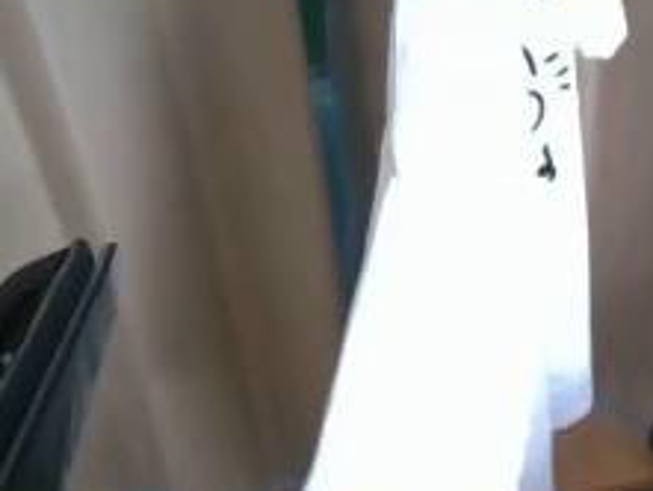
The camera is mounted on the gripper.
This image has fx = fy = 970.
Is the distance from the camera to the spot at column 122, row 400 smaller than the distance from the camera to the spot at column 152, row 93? nope
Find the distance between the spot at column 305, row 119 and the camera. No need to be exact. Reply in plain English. Somewhere near 90 cm.
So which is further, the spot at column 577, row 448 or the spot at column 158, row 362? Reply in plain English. The spot at column 577, row 448, I'd say.
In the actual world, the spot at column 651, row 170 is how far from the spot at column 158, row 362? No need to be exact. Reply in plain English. Just about 59 cm.
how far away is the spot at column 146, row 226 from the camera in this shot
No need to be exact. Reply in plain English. The spot at column 146, row 226 sits about 97 cm away.
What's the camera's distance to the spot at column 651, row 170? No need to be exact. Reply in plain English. 105 cm.
